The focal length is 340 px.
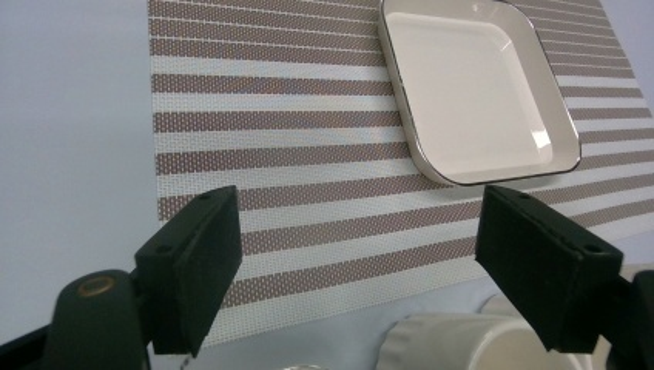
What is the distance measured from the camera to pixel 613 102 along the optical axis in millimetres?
323

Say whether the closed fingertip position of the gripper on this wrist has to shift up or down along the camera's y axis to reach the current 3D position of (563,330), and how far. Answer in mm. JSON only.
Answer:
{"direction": "down", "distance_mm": 23}

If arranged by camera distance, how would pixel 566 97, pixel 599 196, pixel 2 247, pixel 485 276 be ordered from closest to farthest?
pixel 2 247
pixel 485 276
pixel 599 196
pixel 566 97

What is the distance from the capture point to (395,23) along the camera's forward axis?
24.8 centimetres

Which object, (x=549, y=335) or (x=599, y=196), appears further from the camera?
(x=599, y=196)

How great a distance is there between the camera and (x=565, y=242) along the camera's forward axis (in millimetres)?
70

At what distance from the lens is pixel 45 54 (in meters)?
0.161

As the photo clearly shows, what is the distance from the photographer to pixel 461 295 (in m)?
0.202

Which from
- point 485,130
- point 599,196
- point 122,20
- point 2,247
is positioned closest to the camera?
point 2,247

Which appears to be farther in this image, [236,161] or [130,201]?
[236,161]

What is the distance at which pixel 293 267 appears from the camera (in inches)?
6.77

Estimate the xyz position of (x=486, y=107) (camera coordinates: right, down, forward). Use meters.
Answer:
(0.122, -0.060, 0.256)

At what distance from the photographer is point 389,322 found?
181 mm

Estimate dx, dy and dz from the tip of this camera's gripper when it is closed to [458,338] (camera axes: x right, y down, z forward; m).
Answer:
(0.041, 0.052, 0.014)

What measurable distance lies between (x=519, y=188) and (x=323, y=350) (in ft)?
0.596

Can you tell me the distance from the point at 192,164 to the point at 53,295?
78 mm

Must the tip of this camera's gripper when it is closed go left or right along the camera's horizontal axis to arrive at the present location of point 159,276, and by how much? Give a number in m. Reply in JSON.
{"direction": "left", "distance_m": 0.041}

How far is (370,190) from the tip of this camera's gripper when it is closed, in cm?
8.9

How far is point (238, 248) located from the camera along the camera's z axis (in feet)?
0.316

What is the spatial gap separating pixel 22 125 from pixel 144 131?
49 mm

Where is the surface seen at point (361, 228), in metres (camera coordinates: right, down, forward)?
(0.020, 0.025, 0.191)

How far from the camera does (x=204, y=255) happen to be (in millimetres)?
74

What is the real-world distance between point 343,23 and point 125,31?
134 mm

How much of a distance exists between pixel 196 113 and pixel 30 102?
0.235ft

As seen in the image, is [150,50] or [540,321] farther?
[150,50]

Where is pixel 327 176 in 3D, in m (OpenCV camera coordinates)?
(0.000, -0.005, 0.194)

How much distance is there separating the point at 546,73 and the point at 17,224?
352 mm
